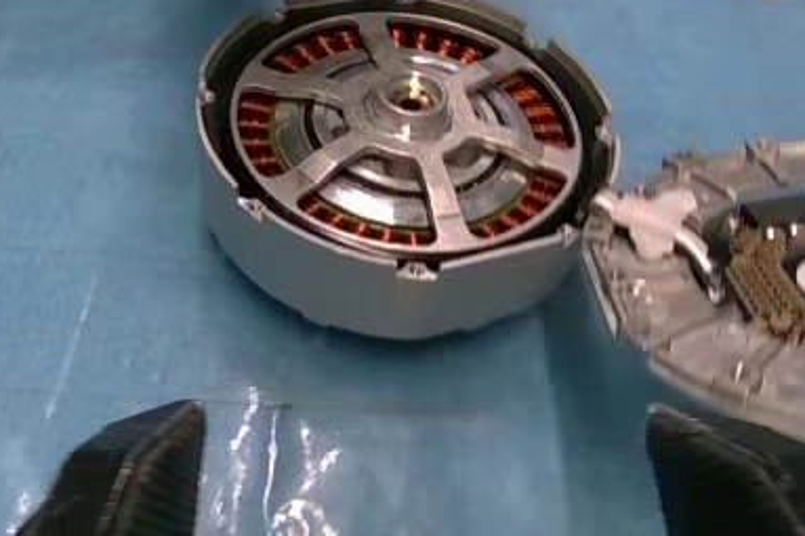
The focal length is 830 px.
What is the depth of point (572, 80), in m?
0.197
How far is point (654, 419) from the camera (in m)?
0.104
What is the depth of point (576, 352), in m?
0.192
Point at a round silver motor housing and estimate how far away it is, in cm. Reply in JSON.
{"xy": [396, 188], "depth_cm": 17.5}
